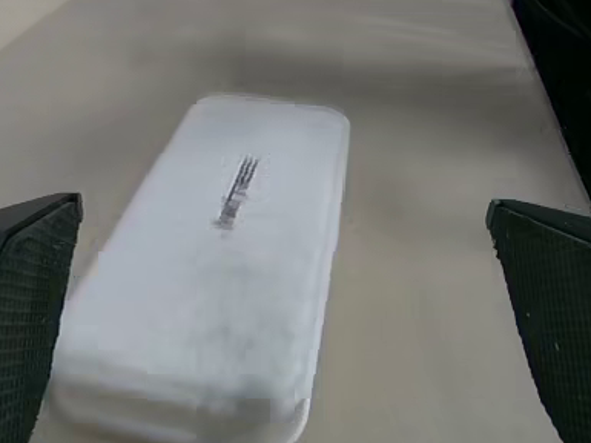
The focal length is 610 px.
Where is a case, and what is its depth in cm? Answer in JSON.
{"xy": [208, 270], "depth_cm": 21.8}
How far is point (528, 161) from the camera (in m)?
0.336
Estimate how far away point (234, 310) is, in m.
0.201
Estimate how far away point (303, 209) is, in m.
0.248
